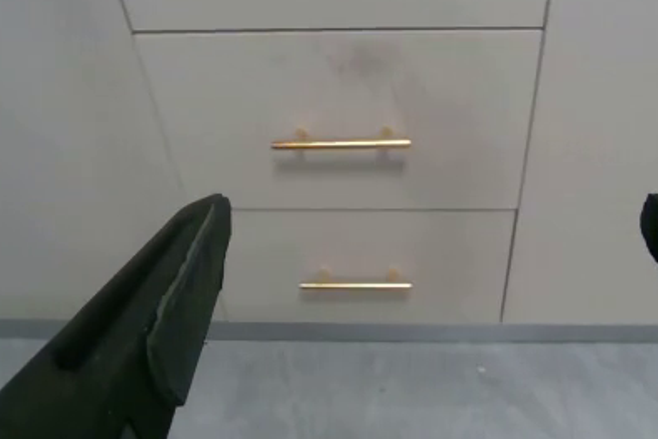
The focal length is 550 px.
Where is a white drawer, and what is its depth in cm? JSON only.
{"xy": [438, 85], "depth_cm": 58.3}
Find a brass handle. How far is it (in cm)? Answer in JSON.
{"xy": [386, 141], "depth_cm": 62.7}
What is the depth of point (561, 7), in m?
0.53
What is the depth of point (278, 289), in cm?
81.3
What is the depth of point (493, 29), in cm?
54.2
